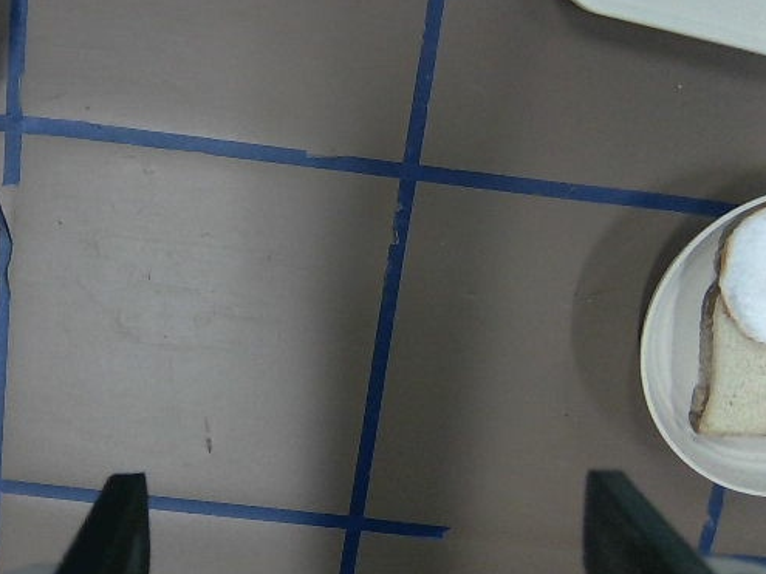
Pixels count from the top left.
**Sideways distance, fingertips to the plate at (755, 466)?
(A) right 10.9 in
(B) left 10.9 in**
A

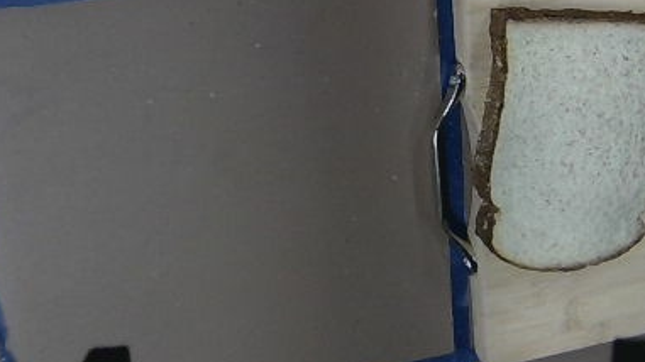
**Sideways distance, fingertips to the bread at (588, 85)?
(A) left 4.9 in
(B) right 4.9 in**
B

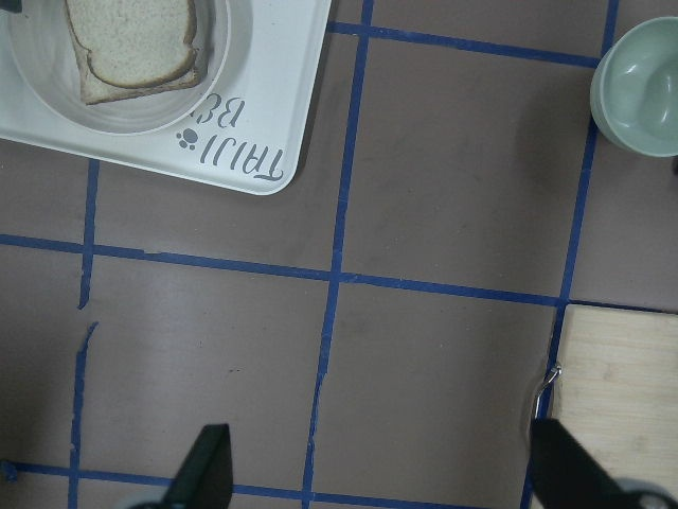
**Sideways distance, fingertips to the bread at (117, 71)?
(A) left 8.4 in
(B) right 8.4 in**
A

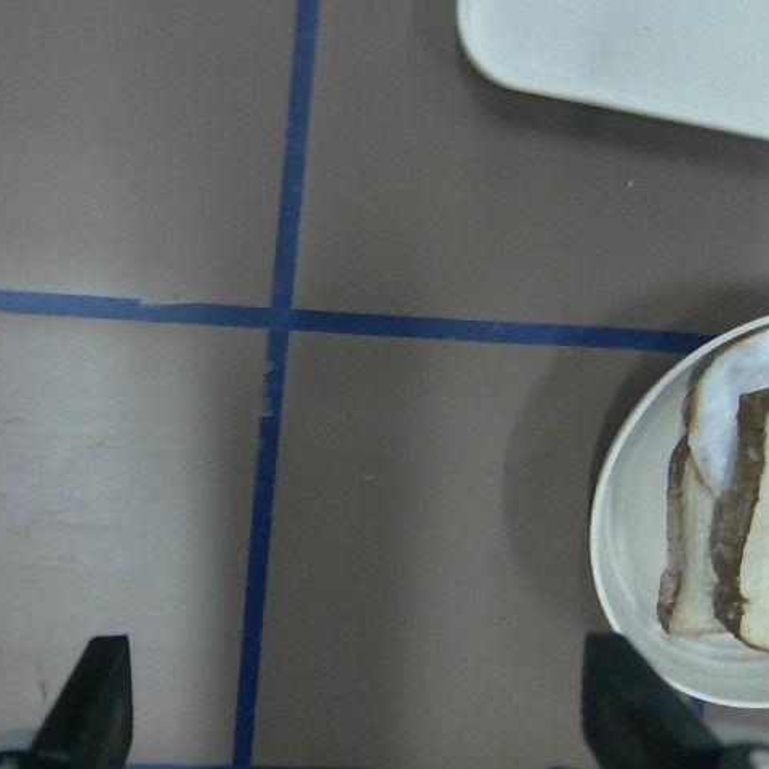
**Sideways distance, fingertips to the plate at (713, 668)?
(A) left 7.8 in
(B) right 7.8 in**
B

